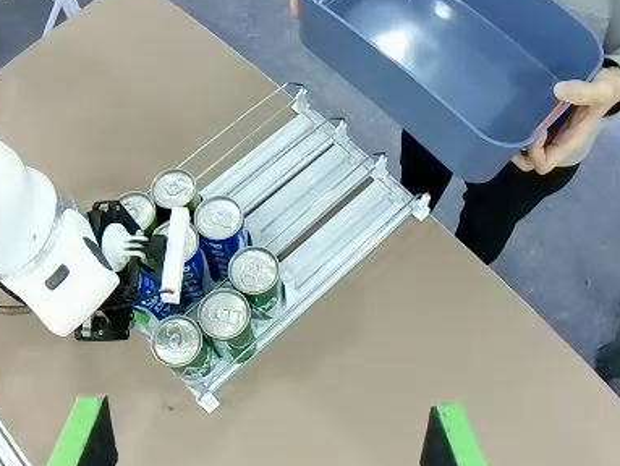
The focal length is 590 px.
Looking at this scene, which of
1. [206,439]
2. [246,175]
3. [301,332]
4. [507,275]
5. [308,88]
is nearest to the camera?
[206,439]

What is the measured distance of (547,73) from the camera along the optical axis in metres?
0.592

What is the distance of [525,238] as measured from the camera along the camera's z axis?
171.6cm

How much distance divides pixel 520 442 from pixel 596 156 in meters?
1.486

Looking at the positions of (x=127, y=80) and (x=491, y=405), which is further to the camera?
(x=127, y=80)

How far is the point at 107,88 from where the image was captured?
840 millimetres

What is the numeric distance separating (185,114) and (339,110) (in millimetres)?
1113

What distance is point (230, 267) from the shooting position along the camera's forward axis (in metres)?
0.578

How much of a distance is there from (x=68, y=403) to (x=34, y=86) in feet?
1.672

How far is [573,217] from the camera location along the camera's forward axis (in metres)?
1.743

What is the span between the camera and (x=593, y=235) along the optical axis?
5.653ft

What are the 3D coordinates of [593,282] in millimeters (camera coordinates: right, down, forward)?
(883, 145, 1665)

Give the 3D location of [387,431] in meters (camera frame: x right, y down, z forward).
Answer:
(0.093, 0.229, 0.648)

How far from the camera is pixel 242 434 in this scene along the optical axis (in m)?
0.646

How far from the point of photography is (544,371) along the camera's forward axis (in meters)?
0.677

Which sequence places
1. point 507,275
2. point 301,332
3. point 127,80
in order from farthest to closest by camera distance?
1. point 507,275
2. point 127,80
3. point 301,332

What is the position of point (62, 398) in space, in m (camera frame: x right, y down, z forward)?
(-0.304, 0.205, 0.656)

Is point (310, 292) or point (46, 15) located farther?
point (46, 15)

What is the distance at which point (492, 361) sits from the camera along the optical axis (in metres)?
0.682

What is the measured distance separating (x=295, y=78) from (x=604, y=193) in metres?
1.108

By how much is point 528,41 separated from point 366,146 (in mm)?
1240

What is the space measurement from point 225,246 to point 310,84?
1.412 metres

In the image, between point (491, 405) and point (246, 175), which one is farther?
point (246, 175)
